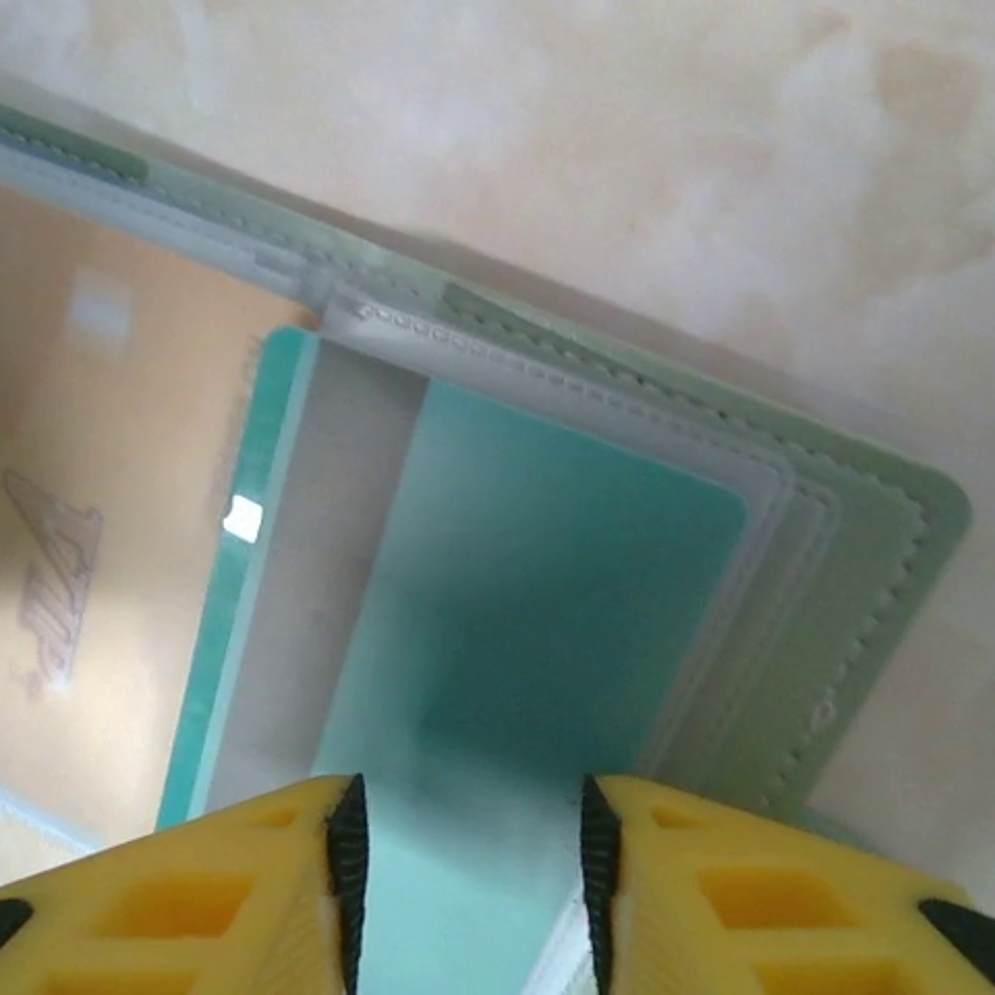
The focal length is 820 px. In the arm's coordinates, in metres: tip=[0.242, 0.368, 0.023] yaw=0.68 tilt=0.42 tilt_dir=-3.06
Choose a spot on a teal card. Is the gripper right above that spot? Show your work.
Teal card: pixel (554, 560)
Where the gripper would land: (499, 776)
Error right in the picture ≈ 0.006 m
Error up in the picture ≈ 0.028 m
Picture right, in the arm's axes = (cos(yaw), sin(yaw)) = (cos(0.68), sin(0.68)) = (0.778, 0.629)
Picture up, in the arm's axes = (-sin(yaw), cos(yaw)) = (-0.629, 0.778)
Move = error right × picture right + error up × picture up = 0.006 × (0.778, 0.629) + 0.028 × (-0.629, 0.778) = (-0.013, 0.026) m
Target = tip + move = (0.242, 0.368) + (-0.013, 0.026) = (0.229, 0.394) m
Length of the move = √((-0.013)² + 0.026²) = 0.029 m
Lined up (within 0.02 m)? 0.029 ≥ 0.02, so no
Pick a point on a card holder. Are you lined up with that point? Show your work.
Card holder: pixel (886, 539)
Where the gripper would land: (499, 776)
Error right in the picture ≈ 0.041 m
Error up in the picture ≈ 0.033 m
Picture right, in the arm's axes = (cos(yaw), sin(yaw)) = (cos(0.68), sin(0.68)) = (0.778, 0.629)
Picture up, in the arm's axes = (-sin(yaw), cos(yaw)) = (-0.629, 0.778)
Move = error right × picture right + error up × picture up = 0.041 × (0.778, 0.629) + 0.033 × (-0.629, 0.778) = (0.011, 0.051) m
Target = tip + move = (0.242, 0.368) + (0.011, 0.051) = (0.253, 0.419) m
Length of the move = √(0.011² + 0.051²) = 0.052 m
Lined up (within 0.02 m)? 0.052 ≥ 0.02, so no
